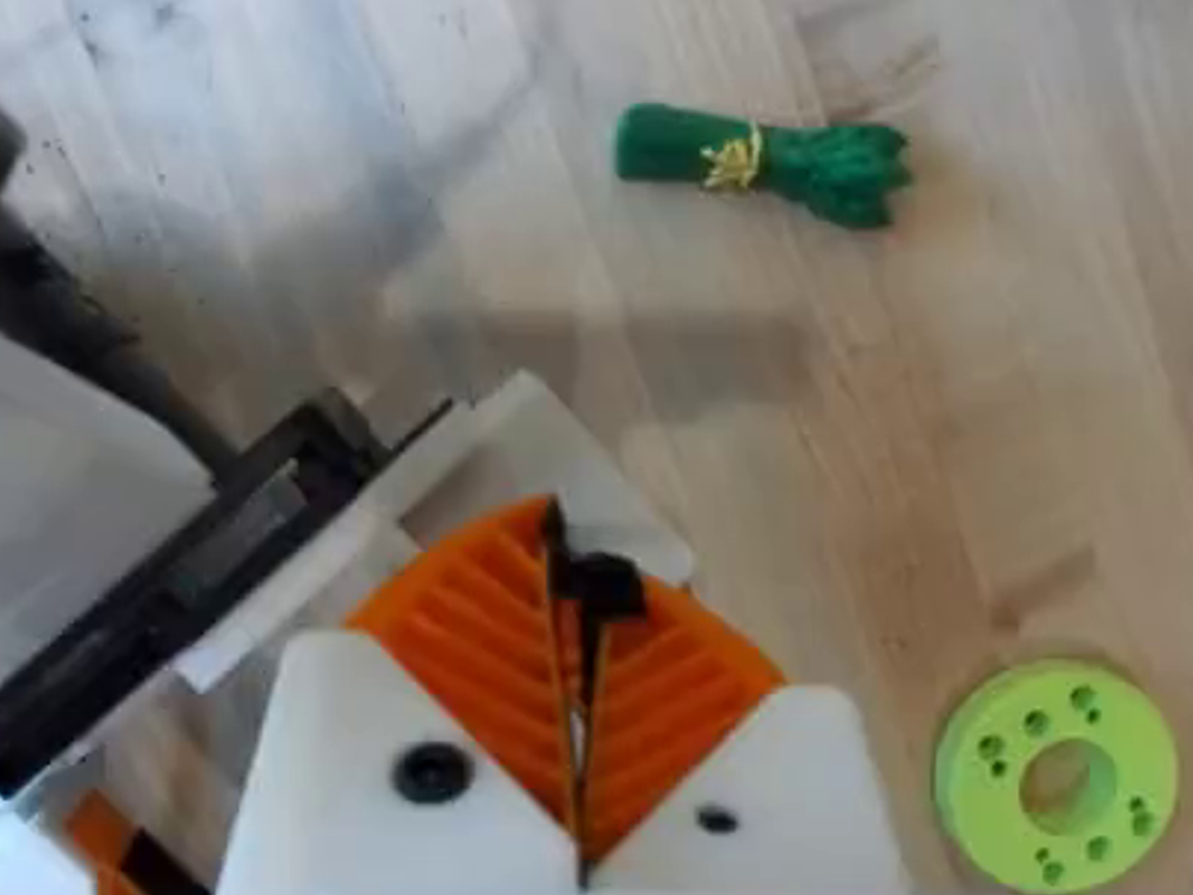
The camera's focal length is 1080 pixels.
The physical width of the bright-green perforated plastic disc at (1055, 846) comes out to 88 millimeters.
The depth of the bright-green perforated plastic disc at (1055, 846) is 403 millimeters.
